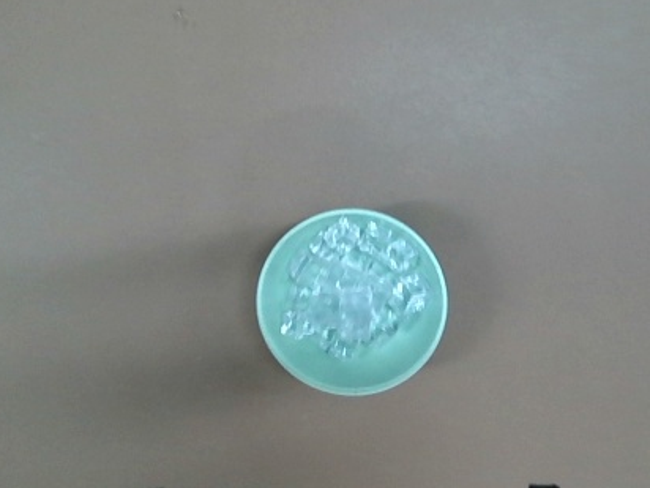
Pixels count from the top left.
Query: Is the bowl at (425, 354) out past 7 inches from the camera?
A: No B: Yes
Result: B
Query: What's the camera's distance to the ice at (351, 289)?
A: 33.0 inches B: 17.9 inches
Result: B
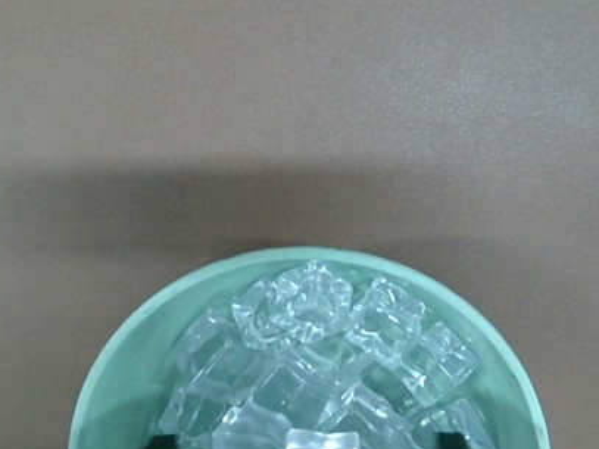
Query: Is the ice at (309, 437) out past 15 inches from the camera?
A: No B: Yes
Result: A
Query: What's the camera's distance to the spot at (233, 49)?
A: 16.0 inches B: 33.5 inches C: 7.6 inches D: 70.2 inches
Result: C
